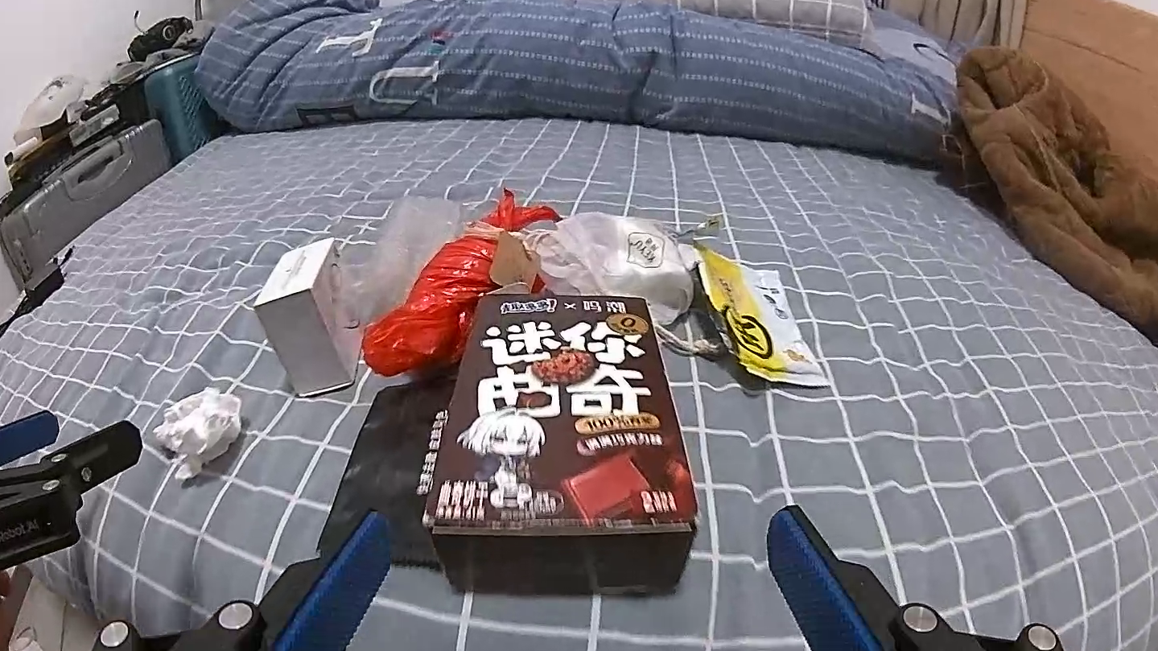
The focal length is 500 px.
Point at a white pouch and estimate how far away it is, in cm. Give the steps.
Position in the image: (595, 253)
Endpoints: (530, 234), (692, 284)
Span in pixels = sqrt((692 - 530)**2 + (284 - 234)**2) = 170 px
Physical span ~ 10.8 cm
Distance from the camera = focal length * physical span / span in pixels = 500 * 10.8 / 170 = 31.8 cm
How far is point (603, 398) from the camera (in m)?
0.197
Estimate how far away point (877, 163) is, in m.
0.721
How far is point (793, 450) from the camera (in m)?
0.244
